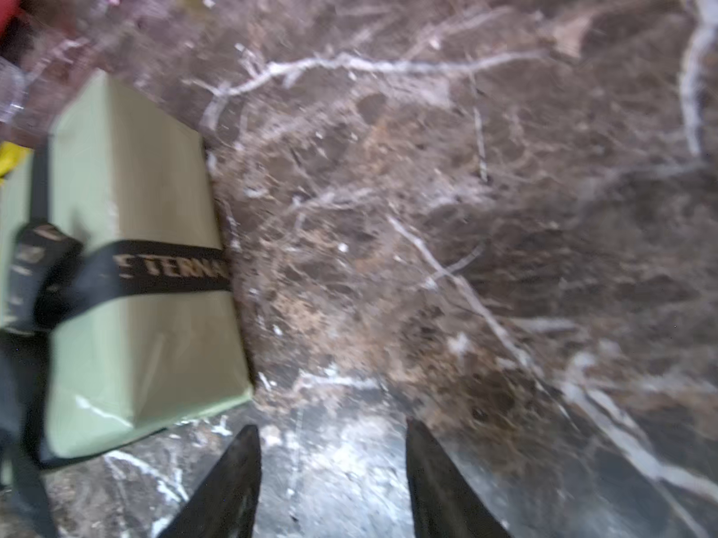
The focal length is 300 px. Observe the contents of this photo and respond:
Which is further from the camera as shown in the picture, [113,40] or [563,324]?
[113,40]

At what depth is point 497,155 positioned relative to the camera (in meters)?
0.135

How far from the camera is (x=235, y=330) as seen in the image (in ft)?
0.541

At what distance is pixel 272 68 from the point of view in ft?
0.607

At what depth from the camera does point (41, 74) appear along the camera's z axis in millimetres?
309

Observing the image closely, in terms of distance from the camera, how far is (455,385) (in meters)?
0.132

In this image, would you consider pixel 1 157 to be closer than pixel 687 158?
No

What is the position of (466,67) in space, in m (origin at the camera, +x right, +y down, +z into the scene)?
(0.048, -0.087, 0.143)

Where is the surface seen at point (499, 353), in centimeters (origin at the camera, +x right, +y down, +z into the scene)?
(5.6, 3.2, 12.7)

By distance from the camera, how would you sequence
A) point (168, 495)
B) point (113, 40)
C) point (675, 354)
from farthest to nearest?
point (113, 40)
point (168, 495)
point (675, 354)

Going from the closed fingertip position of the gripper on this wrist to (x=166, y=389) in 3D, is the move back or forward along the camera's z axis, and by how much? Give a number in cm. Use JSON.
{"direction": "forward", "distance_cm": 2.0}

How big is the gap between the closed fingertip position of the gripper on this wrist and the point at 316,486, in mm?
75

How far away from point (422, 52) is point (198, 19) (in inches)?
7.22

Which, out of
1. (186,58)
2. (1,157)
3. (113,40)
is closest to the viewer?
(186,58)

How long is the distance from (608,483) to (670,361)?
1.73 inches

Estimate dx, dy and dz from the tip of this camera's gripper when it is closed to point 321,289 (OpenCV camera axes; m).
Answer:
(-0.012, -0.040, 0.063)

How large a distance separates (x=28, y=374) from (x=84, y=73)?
303 mm

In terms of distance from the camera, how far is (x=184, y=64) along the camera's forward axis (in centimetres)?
21.7

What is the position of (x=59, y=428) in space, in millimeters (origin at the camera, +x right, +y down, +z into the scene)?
(-123, 61, 113)

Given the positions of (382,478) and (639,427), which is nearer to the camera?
(639,427)

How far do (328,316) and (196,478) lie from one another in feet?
0.423

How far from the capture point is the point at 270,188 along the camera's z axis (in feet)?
0.579

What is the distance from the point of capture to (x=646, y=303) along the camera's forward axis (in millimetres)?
114

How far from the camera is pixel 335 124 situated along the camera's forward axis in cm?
16.5

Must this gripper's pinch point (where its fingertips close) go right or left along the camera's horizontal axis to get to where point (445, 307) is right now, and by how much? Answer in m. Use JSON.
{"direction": "right", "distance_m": 0.045}

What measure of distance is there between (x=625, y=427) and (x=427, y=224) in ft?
0.317

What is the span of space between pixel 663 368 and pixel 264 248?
0.175m
